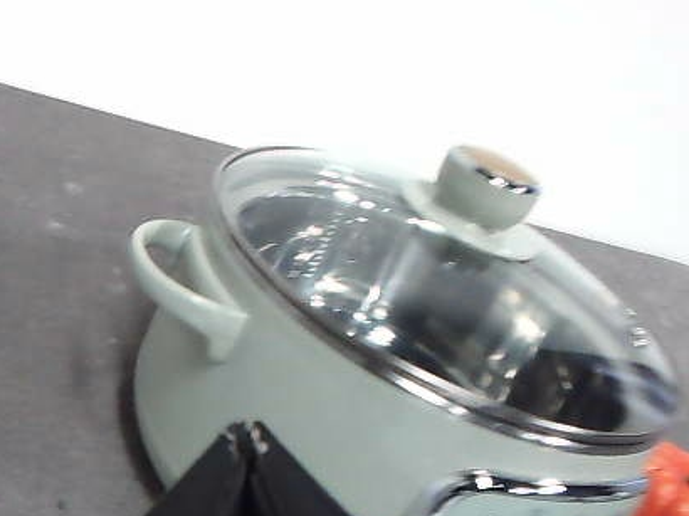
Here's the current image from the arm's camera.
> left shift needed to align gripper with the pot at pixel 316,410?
No
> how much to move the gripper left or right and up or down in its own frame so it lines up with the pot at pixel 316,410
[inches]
Right 1.1 inches; down 2.8 inches
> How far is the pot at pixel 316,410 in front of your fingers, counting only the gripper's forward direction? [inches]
Around 5.5 inches
